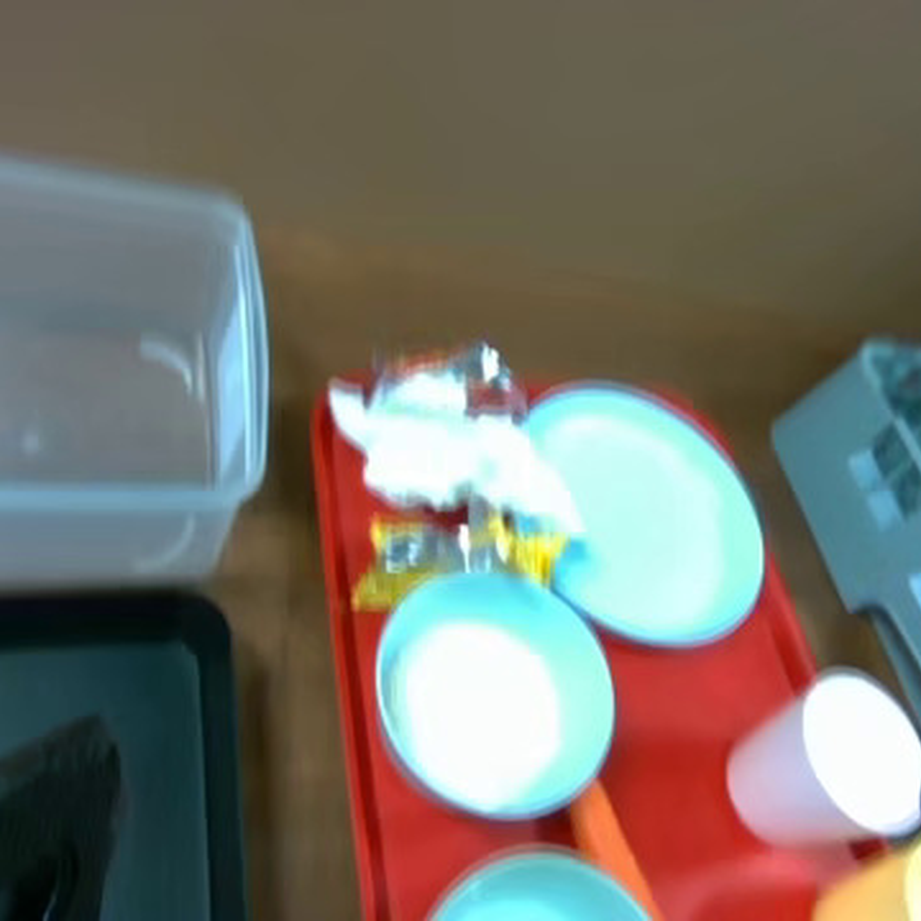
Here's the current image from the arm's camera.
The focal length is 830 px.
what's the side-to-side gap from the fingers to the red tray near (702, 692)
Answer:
Right 4.0 inches.
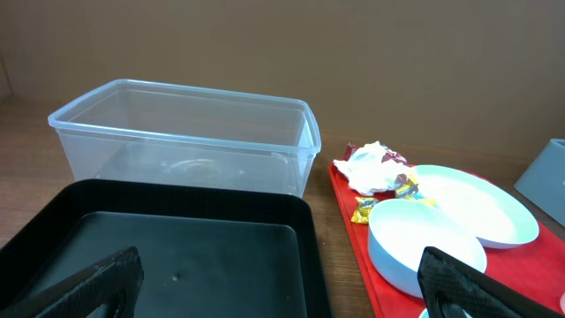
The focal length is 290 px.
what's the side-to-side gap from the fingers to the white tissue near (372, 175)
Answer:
Right 5.2 inches.
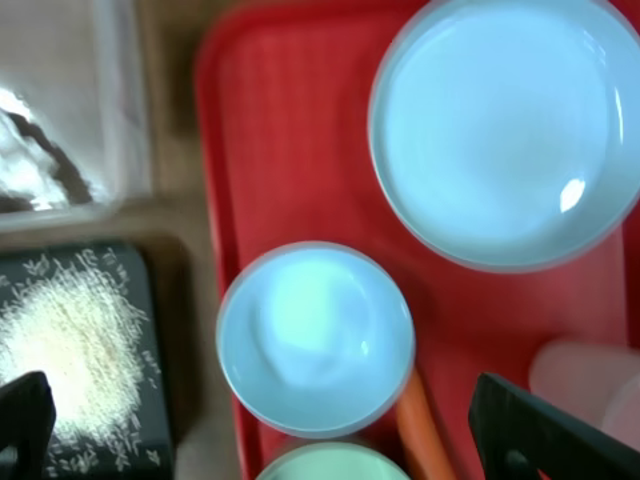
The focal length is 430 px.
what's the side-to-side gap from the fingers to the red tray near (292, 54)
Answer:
Right 0.8 inches.
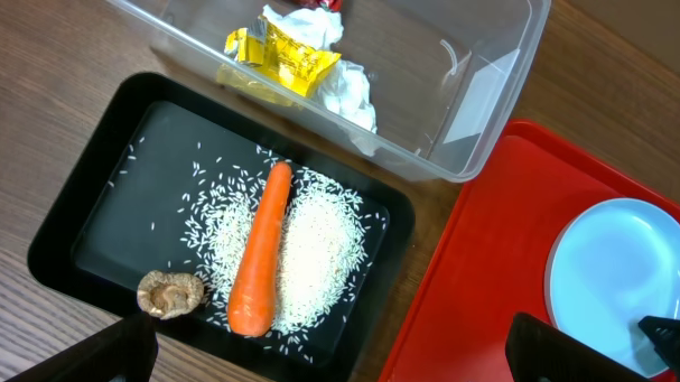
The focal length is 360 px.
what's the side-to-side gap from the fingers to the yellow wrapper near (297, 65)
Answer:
Left 1.2 inches.
